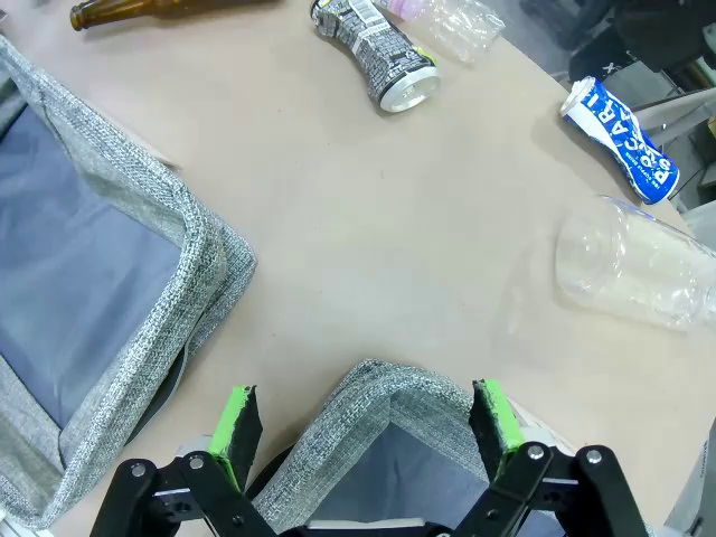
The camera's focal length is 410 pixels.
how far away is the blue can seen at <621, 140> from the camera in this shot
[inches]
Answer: 11.6 in.
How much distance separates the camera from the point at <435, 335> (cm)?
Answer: 27.6 cm.
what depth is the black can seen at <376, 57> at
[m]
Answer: 0.260 m.
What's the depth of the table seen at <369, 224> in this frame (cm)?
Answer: 28.1 cm.
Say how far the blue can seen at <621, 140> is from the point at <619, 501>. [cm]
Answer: 33.5 cm.
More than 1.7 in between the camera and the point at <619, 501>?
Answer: Yes.
